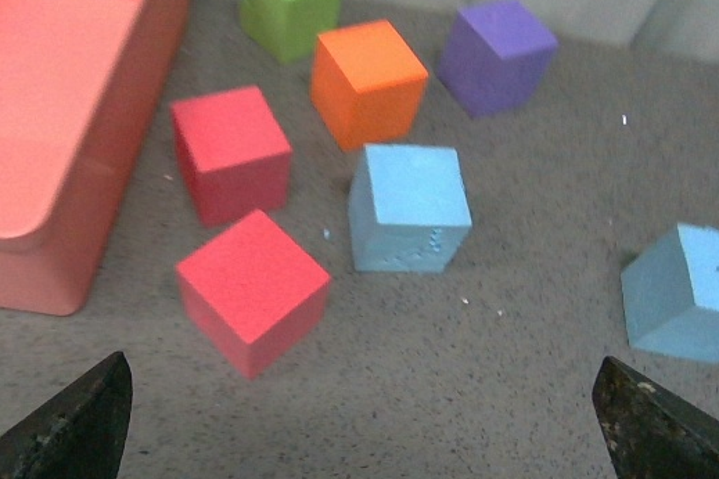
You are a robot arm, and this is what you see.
- finger-to-purple cube located at (499, 49) gap (centimeters): 38.5
- lateral move to align with the red cube located at (254, 291) (centimeters): left by 3.7
- the red cube located at (254, 291) depth from viewpoint (centimeters): 28.3
